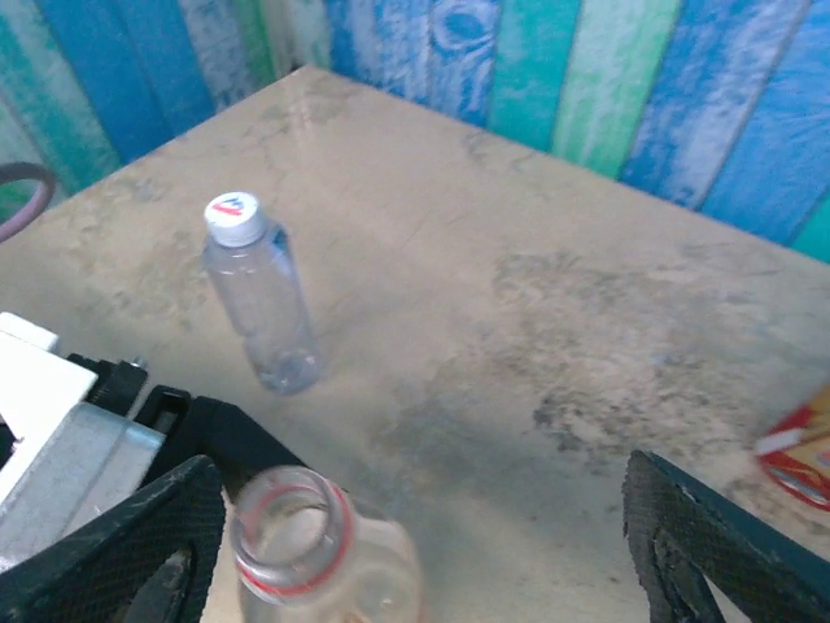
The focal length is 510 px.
As seen in the photo, from the white cap at (235, 219) the gripper is off to the right.
Horizontal side of the fingertips where the bottle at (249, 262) appears: left
